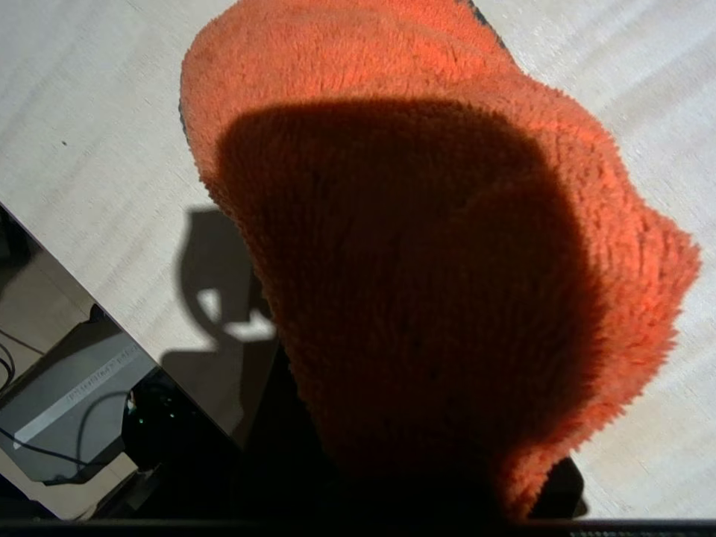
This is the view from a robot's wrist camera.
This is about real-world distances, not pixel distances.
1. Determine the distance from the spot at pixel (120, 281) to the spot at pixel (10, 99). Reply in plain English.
~6.5 centimetres
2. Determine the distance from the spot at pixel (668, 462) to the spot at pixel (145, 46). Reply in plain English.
~20.1 centimetres
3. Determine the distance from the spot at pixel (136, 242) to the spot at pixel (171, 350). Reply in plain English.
~3.5 centimetres
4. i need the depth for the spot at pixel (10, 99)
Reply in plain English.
About 14.2 centimetres from the camera.
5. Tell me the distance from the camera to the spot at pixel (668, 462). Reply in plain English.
14.7 centimetres or so.
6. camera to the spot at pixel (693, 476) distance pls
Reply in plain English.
Somewhere near 14.8 centimetres.
